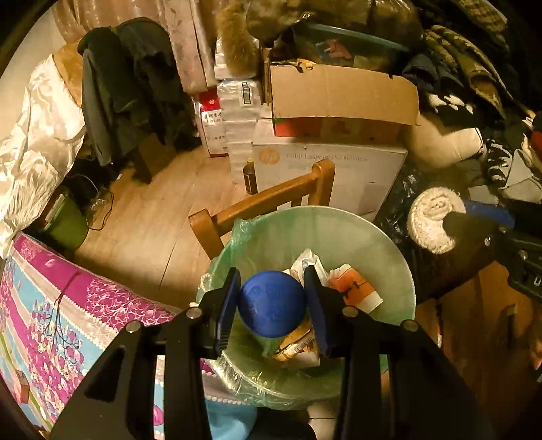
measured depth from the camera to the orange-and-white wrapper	11 inches
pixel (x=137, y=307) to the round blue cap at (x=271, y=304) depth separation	5 inches
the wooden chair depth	12 inches
